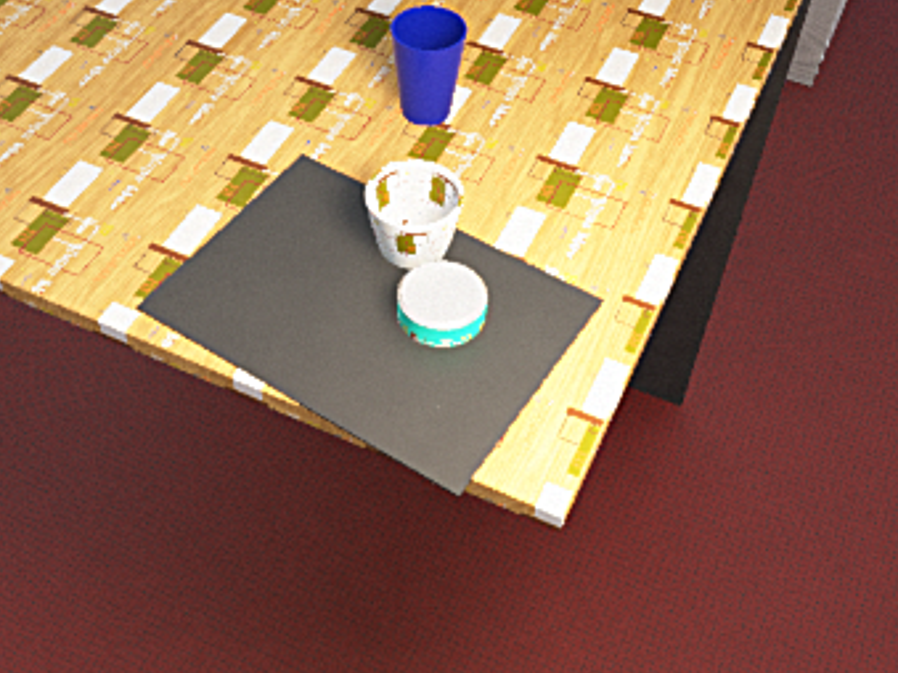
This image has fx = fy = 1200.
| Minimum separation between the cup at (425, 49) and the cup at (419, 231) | 12.9 centimeters |
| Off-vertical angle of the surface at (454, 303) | 90 degrees |
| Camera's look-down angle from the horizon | 51 degrees |
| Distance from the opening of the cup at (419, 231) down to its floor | 6.8 centimeters |
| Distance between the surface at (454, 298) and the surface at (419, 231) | 7.2 centimeters |
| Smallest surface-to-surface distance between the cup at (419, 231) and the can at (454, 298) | 1.4 centimeters |
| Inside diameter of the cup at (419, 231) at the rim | 8.8 centimeters |
